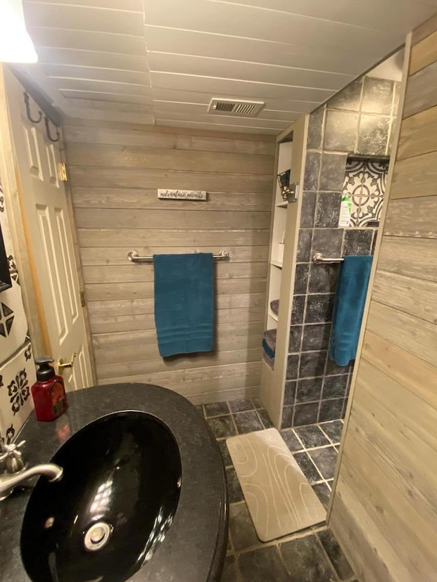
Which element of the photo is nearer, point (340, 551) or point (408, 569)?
point (408, 569)

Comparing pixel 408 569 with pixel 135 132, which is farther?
pixel 135 132

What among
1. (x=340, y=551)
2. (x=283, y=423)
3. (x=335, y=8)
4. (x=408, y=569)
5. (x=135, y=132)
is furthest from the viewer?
(x=283, y=423)

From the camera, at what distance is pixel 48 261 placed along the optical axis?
1.04 m

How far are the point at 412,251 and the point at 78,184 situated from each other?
1.64 meters

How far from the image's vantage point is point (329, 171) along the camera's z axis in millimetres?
1375

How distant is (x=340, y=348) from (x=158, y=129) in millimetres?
1747

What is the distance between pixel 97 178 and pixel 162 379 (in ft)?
4.74

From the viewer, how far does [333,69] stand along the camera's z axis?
3.10 feet

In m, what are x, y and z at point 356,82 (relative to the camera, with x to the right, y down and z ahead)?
(0.71, -1.07, 1.28)

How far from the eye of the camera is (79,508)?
0.73m

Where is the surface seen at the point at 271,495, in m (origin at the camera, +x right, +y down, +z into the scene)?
(0.30, 1.16, 1.42)

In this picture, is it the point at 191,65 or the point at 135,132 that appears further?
the point at 135,132

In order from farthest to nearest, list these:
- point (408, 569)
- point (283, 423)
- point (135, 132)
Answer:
point (283, 423) → point (135, 132) → point (408, 569)

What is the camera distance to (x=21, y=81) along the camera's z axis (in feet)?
3.11

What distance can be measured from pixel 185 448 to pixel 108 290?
1.22 m

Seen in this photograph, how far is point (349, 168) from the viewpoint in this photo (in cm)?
150

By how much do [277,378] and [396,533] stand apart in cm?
96

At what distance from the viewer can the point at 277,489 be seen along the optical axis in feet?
4.77

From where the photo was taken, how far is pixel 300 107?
1240mm

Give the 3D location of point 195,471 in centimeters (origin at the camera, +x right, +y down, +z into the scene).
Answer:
(-6, 48, 66)

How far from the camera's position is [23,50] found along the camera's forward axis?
24.9 inches

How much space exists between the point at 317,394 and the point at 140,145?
2014mm
